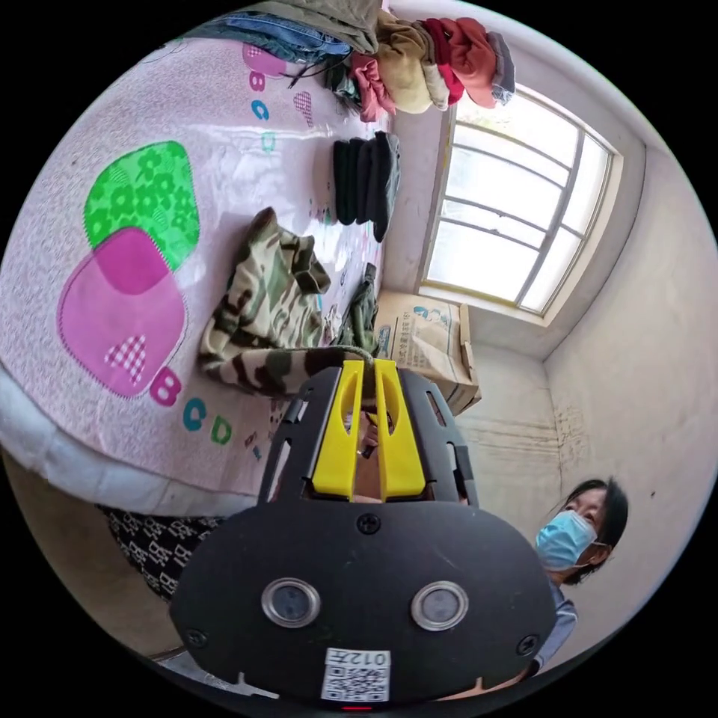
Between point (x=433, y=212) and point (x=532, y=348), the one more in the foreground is point (x=433, y=212).
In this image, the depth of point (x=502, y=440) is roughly 2.0 m.
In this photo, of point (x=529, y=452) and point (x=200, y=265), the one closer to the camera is point (x=200, y=265).
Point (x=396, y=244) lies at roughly 2.0 m from the camera.
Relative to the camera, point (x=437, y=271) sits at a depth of 2.4 m.
